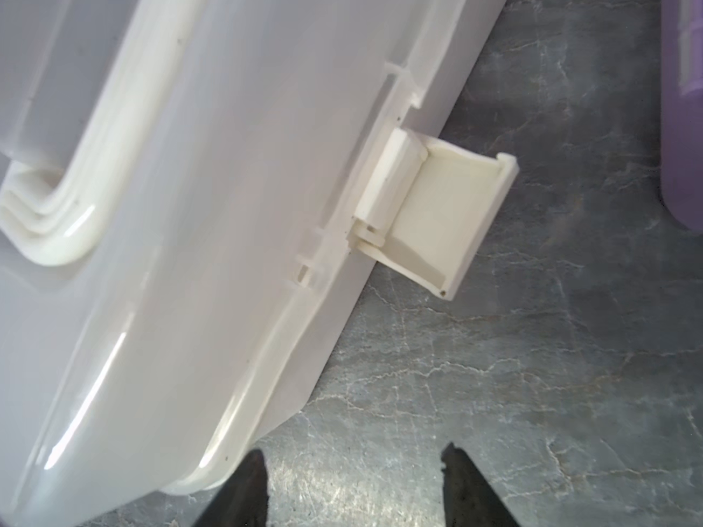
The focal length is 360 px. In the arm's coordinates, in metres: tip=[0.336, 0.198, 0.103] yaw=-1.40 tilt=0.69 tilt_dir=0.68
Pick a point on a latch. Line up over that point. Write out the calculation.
Latch: pixel (437, 189)
Spot straight below the gripper: (420, 403)
Error right in the image ≈ 0.019 m
Error up in the image ≈ 0.080 m
Image right, in the arm's axes = (cos(yaw), sin(yaw)) = (cos(-1.40), sin(-1.40)) = (0.170, -0.985)
Image up, in the arm's axes = (-sin(yaw), cos(yaw)) = (0.985, 0.170)
Move = error right × image right + error up × image up = 0.019 × (0.170, -0.985) + 0.080 × (0.985, 0.170) = (0.082, -0.005) m
Target = tip + move = (0.336, 0.198) + (0.082, -0.005) = (0.418, 0.193) m
Length of the move = √(0.082² + (-0.005)²) = 0.082 m
Already lined up (within 0.02 m)? 0.082 ≥ 0.02, so no
